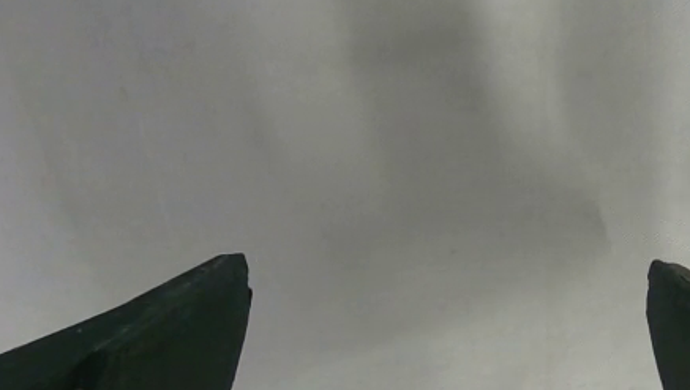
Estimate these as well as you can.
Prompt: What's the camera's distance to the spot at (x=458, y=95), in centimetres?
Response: The camera is separated from the spot at (x=458, y=95) by 15.5 centimetres.

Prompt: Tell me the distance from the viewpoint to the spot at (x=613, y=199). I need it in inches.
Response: In this image, the depth of the spot at (x=613, y=199) is roughly 6.2 inches.

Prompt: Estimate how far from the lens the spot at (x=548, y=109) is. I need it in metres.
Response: The spot at (x=548, y=109) appears at a camera distance of 0.153 metres.

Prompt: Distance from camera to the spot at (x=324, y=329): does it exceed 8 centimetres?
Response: Yes

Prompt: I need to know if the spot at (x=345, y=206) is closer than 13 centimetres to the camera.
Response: No

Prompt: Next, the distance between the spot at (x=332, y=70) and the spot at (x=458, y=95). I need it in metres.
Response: The spot at (x=332, y=70) and the spot at (x=458, y=95) are 0.030 metres apart.

